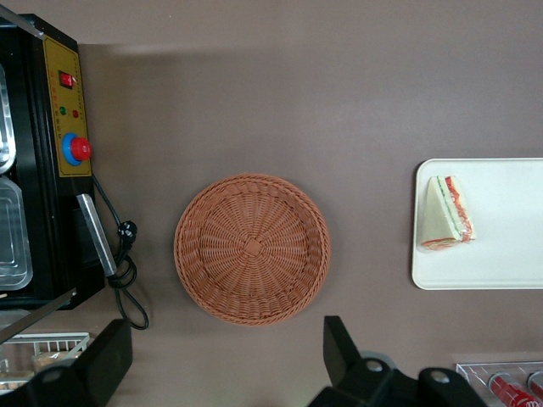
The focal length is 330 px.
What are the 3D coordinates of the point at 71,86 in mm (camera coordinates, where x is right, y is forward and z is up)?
(-368, 595, 222)

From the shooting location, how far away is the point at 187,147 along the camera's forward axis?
65.4 cm

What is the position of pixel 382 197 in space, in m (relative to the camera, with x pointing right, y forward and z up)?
(0.217, 0.660, 0.022)

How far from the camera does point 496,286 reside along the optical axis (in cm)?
67.4

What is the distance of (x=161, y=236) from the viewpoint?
0.676 m

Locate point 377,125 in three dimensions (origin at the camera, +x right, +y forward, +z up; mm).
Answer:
(203, 642, 162)

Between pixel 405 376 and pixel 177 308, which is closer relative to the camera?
pixel 405 376

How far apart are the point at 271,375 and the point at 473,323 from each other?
44.4 centimetres

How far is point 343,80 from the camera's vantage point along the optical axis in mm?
633

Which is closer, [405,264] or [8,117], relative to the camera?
[8,117]

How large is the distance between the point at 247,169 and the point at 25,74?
38.4cm

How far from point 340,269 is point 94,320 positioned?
1.762ft

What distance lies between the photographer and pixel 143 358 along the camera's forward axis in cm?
71.2

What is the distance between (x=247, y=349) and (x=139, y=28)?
2.252 ft

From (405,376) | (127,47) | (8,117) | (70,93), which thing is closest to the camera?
(405,376)

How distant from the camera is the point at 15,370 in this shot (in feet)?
2.373

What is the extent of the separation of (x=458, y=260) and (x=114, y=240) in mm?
708

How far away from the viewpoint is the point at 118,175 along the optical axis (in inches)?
26.11

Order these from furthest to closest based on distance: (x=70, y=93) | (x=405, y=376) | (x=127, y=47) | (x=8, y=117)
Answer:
(x=127, y=47), (x=70, y=93), (x=8, y=117), (x=405, y=376)

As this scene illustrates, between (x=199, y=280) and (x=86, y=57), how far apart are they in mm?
490

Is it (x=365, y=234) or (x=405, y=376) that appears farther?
(x=365, y=234)

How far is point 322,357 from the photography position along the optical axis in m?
0.704

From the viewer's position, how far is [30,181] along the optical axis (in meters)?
0.523
